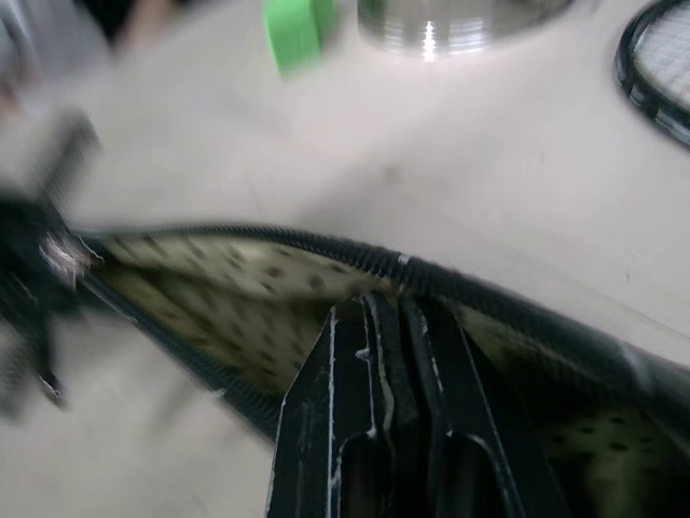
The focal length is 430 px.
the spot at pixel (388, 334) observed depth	7.3 cm
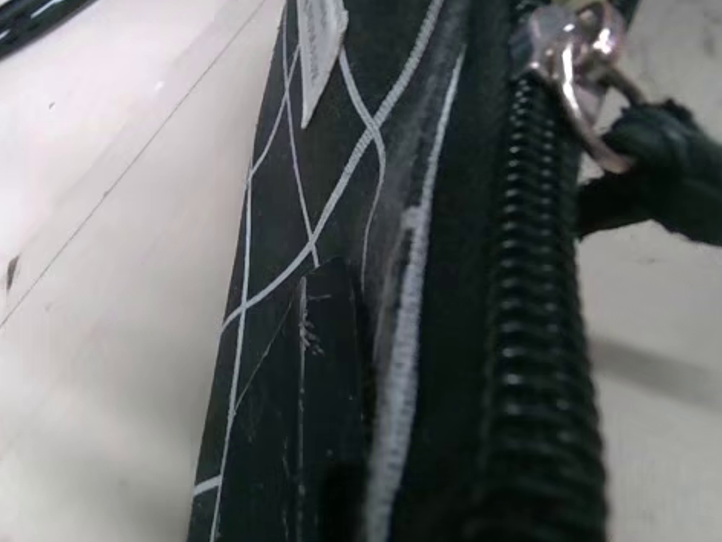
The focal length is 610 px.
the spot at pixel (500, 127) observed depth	6.5 cm
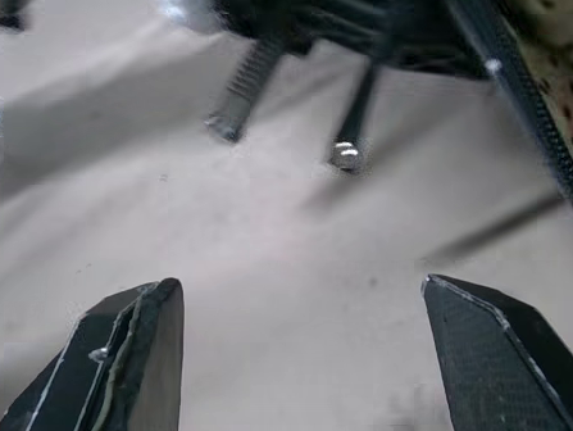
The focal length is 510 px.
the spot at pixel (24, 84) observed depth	31.3 cm
